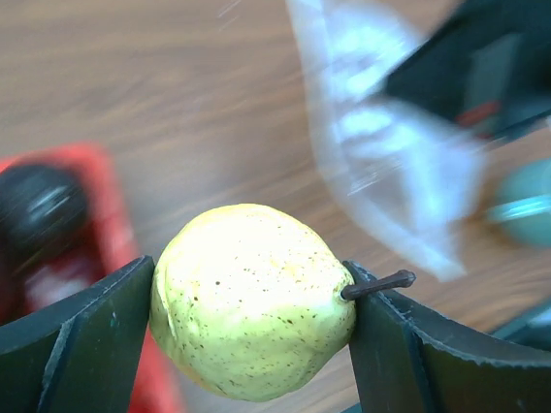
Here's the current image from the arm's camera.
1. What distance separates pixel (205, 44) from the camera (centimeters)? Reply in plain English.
From the viewpoint of this photo, pixel (205, 44) is 41.7 centimeters away.
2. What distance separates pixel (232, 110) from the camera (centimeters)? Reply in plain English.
From the viewpoint of this photo, pixel (232, 110) is 40.9 centimeters away.
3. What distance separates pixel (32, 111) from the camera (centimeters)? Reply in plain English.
From the viewpoint of this photo, pixel (32, 111) is 34.9 centimeters away.
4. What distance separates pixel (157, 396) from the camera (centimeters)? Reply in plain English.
From the viewpoint of this photo, pixel (157, 396) is 25.8 centimeters away.
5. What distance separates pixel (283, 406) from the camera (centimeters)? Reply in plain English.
From the viewpoint of this photo, pixel (283, 406) is 35.7 centimeters away.
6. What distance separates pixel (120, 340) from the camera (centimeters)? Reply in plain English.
From the viewpoint of this photo, pixel (120, 340) is 11.0 centimeters away.
